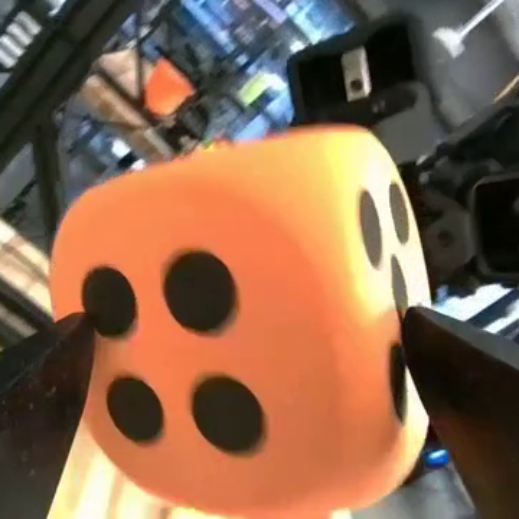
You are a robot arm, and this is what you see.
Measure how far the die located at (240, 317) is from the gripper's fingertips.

0.008m

